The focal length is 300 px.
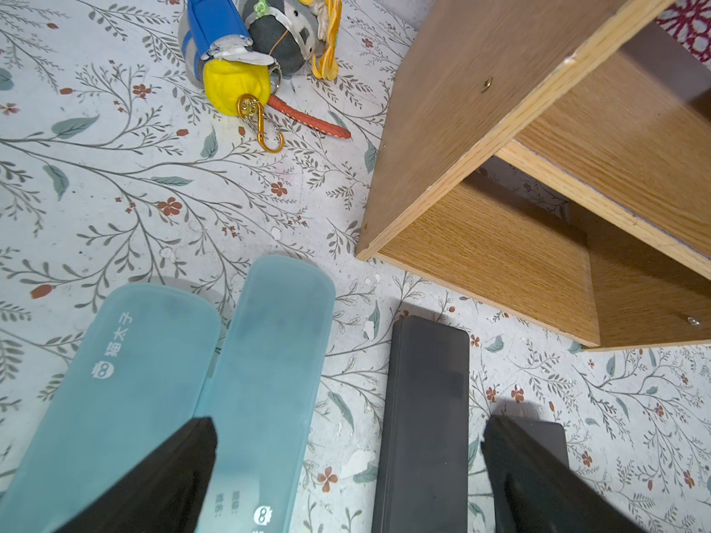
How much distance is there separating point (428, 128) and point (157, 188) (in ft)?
0.70

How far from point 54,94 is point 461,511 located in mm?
431

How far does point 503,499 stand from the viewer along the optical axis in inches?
3.40

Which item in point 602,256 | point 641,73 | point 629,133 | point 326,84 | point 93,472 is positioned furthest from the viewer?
point 602,256

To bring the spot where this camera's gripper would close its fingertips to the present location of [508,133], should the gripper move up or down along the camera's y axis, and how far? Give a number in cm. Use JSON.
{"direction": "up", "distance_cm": 10.6}

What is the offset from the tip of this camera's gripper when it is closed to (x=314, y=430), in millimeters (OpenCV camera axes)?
(-32, 68, 133)

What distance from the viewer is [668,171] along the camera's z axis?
191 millimetres

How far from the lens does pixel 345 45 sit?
36.1 cm

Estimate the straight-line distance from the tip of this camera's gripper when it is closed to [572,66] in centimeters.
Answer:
14.0

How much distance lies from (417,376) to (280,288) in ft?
0.42

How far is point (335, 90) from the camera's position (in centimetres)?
33.4

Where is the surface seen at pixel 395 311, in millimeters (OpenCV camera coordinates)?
(37, 39, 281)

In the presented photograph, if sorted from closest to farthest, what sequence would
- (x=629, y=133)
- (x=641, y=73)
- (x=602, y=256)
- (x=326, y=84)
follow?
(x=629, y=133) < (x=641, y=73) < (x=326, y=84) < (x=602, y=256)

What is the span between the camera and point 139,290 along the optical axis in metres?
0.20

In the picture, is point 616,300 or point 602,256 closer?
point 616,300

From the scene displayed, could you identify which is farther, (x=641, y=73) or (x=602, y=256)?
(x=602, y=256)

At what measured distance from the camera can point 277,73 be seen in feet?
0.96

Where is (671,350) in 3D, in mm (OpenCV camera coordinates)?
(447, 111, 420)

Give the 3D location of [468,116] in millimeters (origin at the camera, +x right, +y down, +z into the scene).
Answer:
(60, -76, 160)

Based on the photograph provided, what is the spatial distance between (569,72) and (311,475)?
0.858 ft

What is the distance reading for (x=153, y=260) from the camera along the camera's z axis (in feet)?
0.73

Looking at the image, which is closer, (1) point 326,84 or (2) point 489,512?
(2) point 489,512

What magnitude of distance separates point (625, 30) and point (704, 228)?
0.553 feet

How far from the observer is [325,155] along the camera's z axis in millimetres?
304

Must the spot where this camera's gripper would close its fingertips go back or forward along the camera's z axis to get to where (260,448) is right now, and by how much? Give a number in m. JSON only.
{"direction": "forward", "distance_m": 0.102}

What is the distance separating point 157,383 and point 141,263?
8.4cm

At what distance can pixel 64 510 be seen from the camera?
0.16 m
